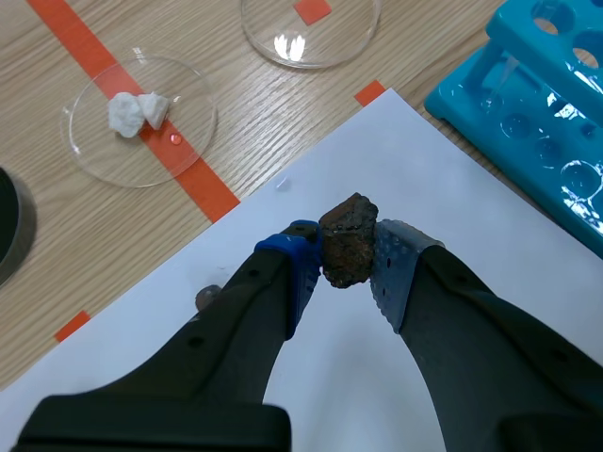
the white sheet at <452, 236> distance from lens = 205 mm
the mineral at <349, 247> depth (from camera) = 136 mm
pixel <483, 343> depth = 84 mm
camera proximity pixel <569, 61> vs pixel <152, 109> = Pixel <569, 61>
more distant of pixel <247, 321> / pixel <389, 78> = Pixel <389, 78>
